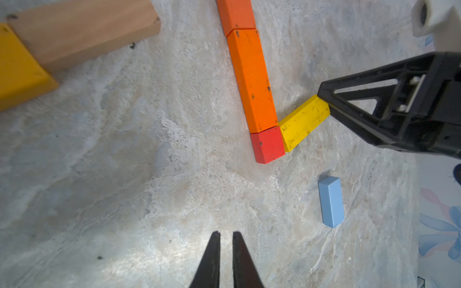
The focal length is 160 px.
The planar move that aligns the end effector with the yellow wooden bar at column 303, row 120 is 8.8 cm to the right and 2.9 cm up.
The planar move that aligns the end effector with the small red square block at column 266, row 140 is 3.9 cm to the right and 2.0 cm up.
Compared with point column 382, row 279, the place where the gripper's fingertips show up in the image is higher.
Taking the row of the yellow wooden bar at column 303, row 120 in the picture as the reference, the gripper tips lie below it.
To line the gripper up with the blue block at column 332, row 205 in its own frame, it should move 14.2 cm to the right and 7.7 cm down.
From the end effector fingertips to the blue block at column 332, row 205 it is 19.0 cm.
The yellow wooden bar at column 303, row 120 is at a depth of 18.6 cm.
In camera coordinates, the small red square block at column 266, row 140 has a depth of 16.1 cm.
